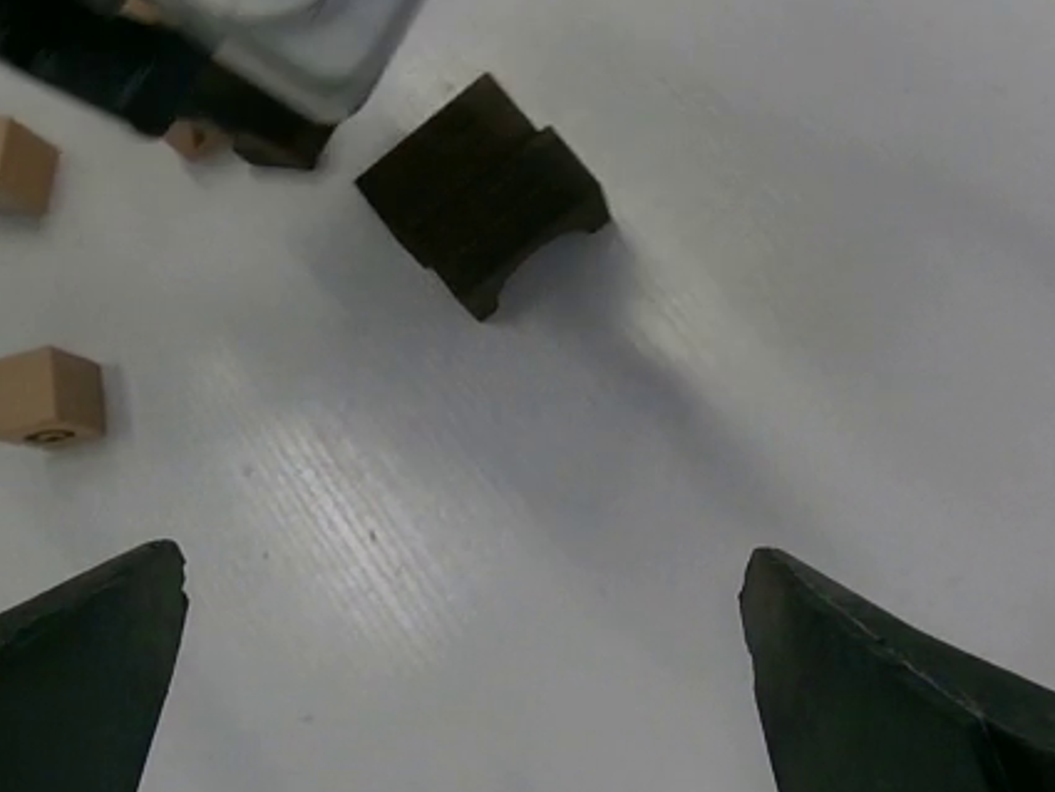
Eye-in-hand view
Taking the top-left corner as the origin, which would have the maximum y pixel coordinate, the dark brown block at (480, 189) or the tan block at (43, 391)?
the tan block
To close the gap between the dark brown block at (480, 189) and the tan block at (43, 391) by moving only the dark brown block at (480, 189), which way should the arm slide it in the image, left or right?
left
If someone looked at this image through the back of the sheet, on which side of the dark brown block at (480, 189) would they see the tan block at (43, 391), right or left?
right
